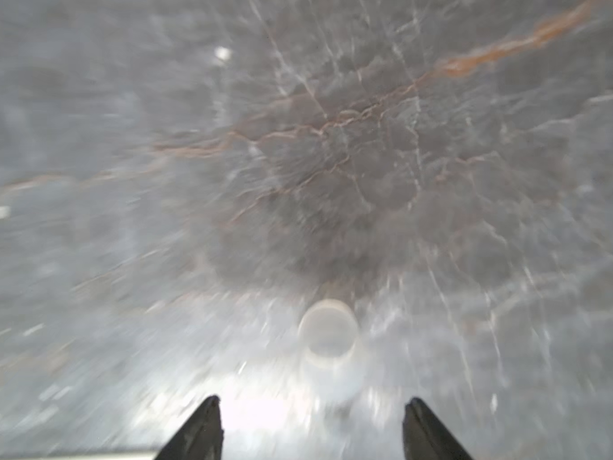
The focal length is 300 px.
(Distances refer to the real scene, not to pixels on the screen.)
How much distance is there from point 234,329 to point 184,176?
6.2 cm

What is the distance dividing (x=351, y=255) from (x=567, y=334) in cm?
10.0

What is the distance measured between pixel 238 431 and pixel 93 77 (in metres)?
0.147

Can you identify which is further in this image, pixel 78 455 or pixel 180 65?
pixel 78 455

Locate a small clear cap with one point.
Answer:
(327, 329)

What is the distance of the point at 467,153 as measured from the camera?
115mm

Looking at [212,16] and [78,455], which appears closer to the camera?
[212,16]

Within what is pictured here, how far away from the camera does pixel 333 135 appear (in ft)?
0.378

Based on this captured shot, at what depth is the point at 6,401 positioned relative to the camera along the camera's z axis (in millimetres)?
134

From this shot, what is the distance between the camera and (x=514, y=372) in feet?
0.420

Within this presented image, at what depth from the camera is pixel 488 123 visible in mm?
113

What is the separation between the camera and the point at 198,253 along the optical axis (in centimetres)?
12.3

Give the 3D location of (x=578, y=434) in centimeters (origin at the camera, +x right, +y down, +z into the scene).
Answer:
(12.5, 8.8, 13.2)

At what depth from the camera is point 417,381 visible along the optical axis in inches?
5.10

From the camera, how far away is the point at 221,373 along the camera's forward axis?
130mm

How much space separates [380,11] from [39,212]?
0.148 m

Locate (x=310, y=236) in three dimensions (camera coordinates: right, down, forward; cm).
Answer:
(0.2, 0.3, 12.1)
